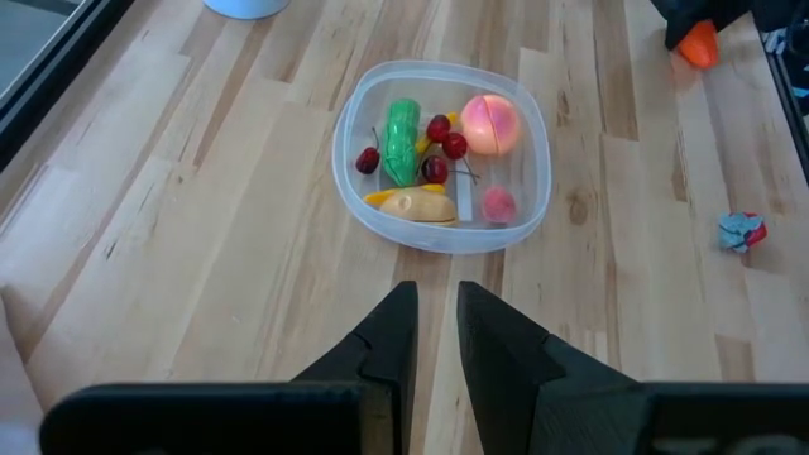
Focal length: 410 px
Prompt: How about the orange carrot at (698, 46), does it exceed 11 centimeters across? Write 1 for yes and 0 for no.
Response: 0

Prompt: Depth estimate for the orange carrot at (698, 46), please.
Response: ~47.7 centimeters.

